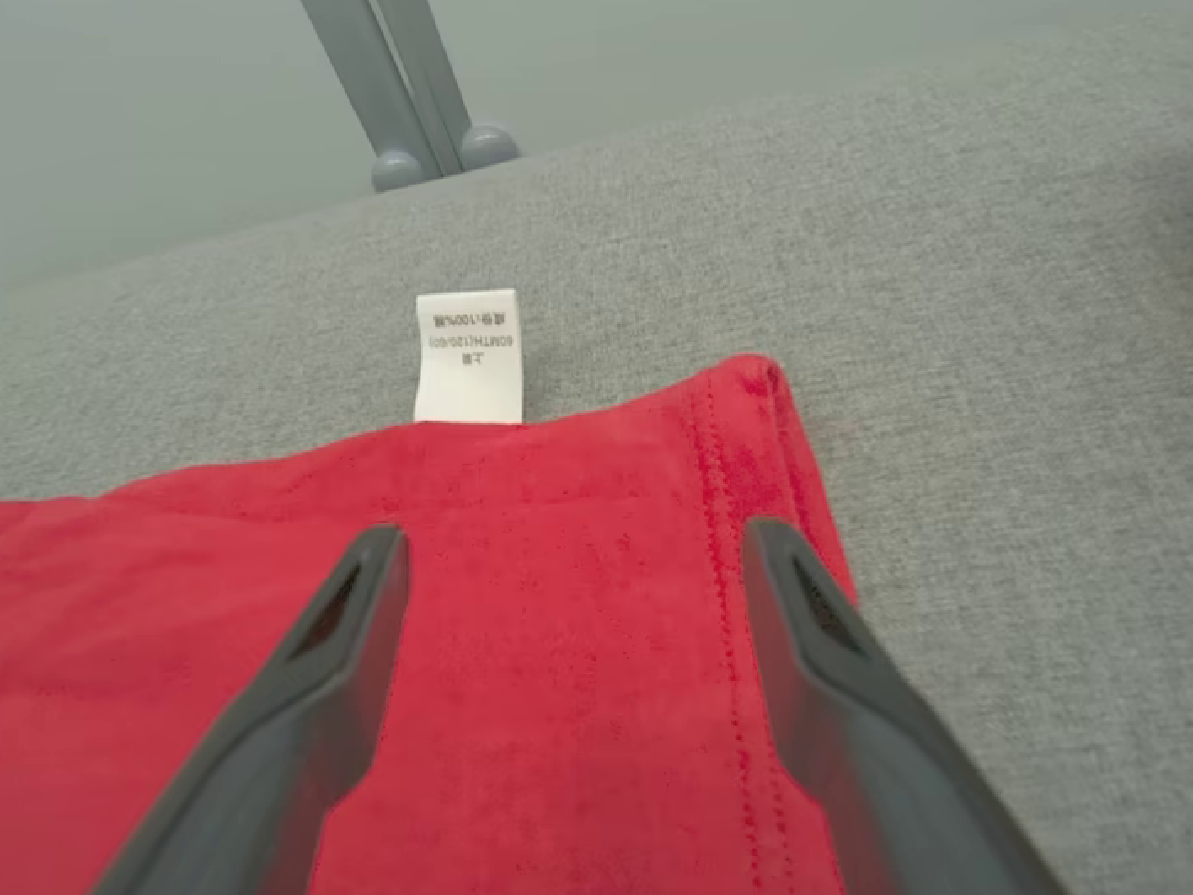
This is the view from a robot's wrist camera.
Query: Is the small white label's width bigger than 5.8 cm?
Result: No.
